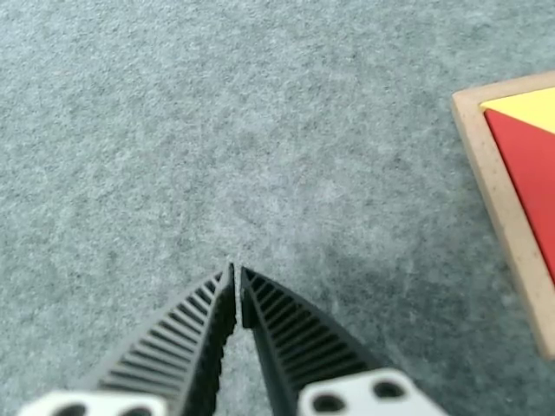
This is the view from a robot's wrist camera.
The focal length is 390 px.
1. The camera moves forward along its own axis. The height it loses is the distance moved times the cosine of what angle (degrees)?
~23 degrees
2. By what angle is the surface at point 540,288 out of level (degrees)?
~0 degrees
